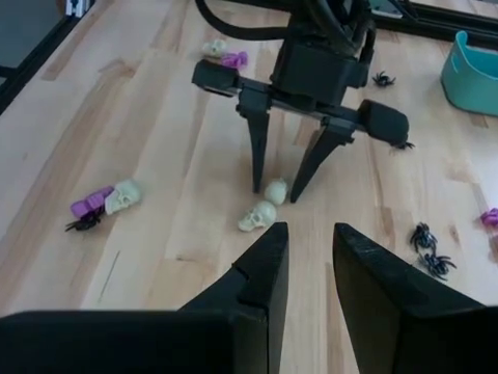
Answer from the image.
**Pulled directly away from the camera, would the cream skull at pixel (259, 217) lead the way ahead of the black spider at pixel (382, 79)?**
no

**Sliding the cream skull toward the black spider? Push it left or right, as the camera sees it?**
right

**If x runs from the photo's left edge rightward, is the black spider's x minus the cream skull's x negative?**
no

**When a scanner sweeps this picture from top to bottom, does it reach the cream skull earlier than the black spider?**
no

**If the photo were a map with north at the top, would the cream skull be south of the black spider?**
yes

